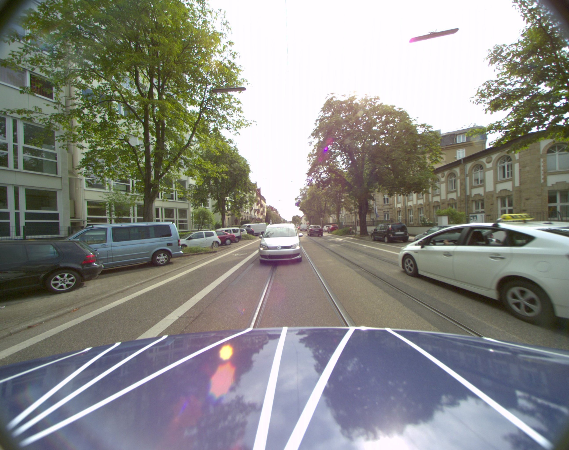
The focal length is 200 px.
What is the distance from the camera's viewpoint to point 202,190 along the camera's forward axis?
20223 mm

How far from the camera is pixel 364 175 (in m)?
23.9

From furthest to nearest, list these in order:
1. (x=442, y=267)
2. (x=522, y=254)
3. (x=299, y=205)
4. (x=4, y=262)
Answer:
(x=299, y=205)
(x=4, y=262)
(x=442, y=267)
(x=522, y=254)

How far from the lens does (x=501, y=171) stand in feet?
69.7

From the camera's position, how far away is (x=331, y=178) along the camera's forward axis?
1014 inches

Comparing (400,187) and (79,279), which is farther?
(400,187)

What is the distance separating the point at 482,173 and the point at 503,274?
77.7ft

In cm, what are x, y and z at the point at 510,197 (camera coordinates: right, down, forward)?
(1943, -257, 1727)

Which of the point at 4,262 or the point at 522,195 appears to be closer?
the point at 4,262

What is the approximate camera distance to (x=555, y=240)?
281 centimetres

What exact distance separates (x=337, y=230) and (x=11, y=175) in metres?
34.1

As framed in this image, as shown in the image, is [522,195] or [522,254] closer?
[522,254]

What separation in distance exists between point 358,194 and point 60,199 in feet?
77.5

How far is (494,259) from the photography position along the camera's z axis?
12.0 ft

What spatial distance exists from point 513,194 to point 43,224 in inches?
1331

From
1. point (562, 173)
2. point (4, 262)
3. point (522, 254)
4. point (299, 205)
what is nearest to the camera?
point (522, 254)

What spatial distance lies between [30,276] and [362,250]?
527 inches

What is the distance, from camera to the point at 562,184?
48.4ft

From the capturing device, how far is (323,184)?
27.2 metres

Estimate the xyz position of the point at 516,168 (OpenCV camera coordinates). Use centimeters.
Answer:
(1900, -484, 1647)

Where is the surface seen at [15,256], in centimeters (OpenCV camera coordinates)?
(-770, 82, 570)

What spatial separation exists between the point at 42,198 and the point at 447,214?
2995 centimetres

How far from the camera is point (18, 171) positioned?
40.3 ft
